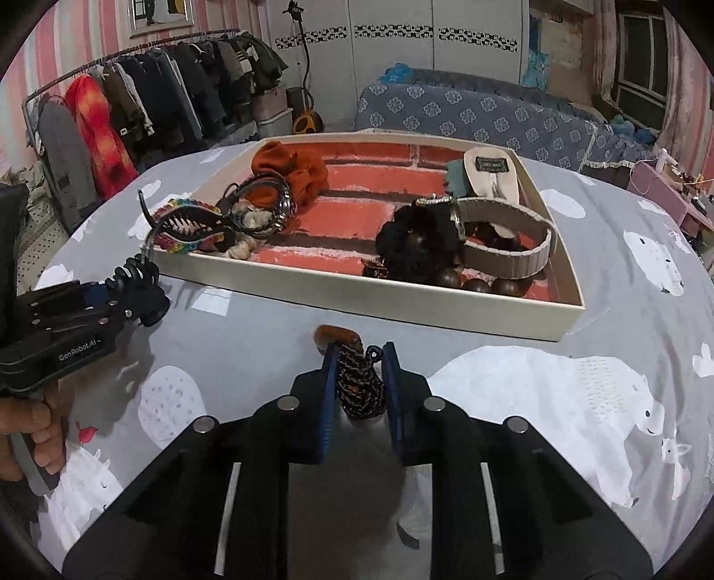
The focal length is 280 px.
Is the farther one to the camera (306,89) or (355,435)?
(306,89)

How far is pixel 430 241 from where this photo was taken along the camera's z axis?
0.510 ft

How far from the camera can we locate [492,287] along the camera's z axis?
15.1 cm

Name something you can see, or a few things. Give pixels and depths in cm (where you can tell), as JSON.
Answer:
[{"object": "dark braided cord", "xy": [359, 384]}, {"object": "bear-print cloth", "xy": [536, 402], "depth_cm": 11.2}]

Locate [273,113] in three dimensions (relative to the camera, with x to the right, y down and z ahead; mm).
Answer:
(-844, -1741, 2338)

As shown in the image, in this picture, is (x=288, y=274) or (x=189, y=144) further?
(x=189, y=144)

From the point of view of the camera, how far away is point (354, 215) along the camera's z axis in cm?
23.3

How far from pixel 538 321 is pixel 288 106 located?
329.9 centimetres

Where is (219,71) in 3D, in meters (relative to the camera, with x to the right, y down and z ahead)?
(-0.947, -1.466, 1.297)

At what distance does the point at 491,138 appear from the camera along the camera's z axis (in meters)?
1.107

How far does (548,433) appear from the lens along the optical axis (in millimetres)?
99

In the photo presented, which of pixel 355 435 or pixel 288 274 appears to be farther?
pixel 288 274

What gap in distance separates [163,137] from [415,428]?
189.6 centimetres

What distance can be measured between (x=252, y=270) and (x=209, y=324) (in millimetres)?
51

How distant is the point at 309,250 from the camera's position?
0.676 feet

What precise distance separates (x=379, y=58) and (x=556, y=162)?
2426 mm

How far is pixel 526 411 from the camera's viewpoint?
110 millimetres

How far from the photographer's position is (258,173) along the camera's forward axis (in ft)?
0.778
